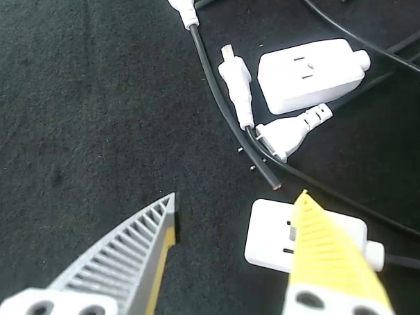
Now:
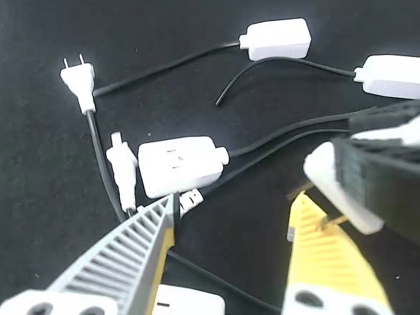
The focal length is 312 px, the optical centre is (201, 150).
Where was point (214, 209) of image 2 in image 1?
[347, 125]
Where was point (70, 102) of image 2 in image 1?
[172, 18]
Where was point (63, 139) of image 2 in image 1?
[170, 59]
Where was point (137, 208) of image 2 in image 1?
[256, 126]
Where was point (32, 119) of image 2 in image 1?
[137, 41]
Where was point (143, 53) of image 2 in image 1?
out of view
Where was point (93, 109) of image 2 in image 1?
[196, 23]
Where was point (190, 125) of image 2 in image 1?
[311, 29]
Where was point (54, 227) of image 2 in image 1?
[172, 146]
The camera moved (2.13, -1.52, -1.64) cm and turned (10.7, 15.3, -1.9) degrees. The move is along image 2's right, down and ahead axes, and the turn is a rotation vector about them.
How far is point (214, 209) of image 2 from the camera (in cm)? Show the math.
Same point in image 1: (347, 125)
Lens distortion: small
With the camera's turn undone = (347, 125) rotated by (-10.7, -15.3, 1.9) degrees = (255, 187)
Shift in x = 255 - 214 = 41 px
Pixels from centre = 255 - 201 = 54 px
Depth = (focal length * move right - pixels from centre * move ahead) / shift = (312 * 2.13 - 54 * (-1.64)) / 41 = (664.56 - (-88.56)) / 41 = 753.12 / 41 = 18.4 cm
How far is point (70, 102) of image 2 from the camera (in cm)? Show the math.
Same point in image 1: (172, 18)
Lens distortion: small
With the camera's turn undone = (172, 18) rotated by (-10.7, -15.3, 1.9) degrees = (92, 75)
Shift in y = 75 - 102 = -27 px
Pixels from centre = 75 - 150 = -75 px
Depth = (focal length * move down - pixels from centre * move ahead) / shift = (312 * (-1.52) - (-75) * (-1.64)) / (-27) = (-474.24 - 123) / (-27) = -597.24 / (-27) = 22.1 cm
